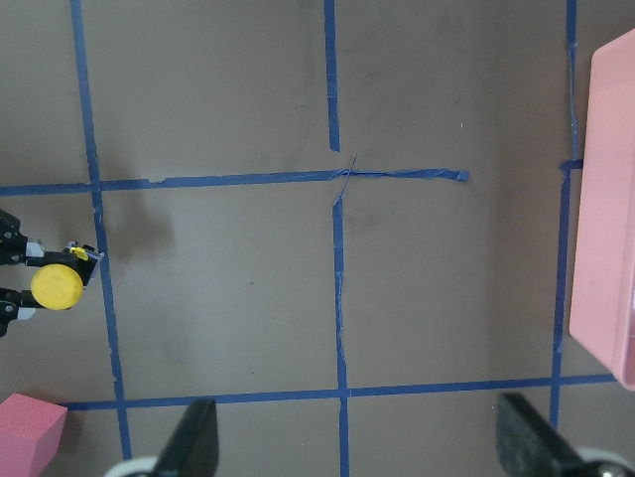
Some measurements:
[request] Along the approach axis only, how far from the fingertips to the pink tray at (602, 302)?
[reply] 27.3 centimeters
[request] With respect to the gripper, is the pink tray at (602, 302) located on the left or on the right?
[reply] Right
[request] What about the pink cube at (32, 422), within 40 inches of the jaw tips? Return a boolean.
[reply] True
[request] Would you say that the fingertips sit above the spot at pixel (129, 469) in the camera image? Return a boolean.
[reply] True
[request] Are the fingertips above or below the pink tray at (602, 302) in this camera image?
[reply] Below
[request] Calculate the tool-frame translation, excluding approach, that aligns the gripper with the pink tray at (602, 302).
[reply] Right: 25.2 centimeters, then down: 2.9 centimeters
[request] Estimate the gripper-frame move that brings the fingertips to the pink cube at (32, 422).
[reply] Left: 30.6 centimeters, then down: 15.8 centimeters, then forward: 28.6 centimeters
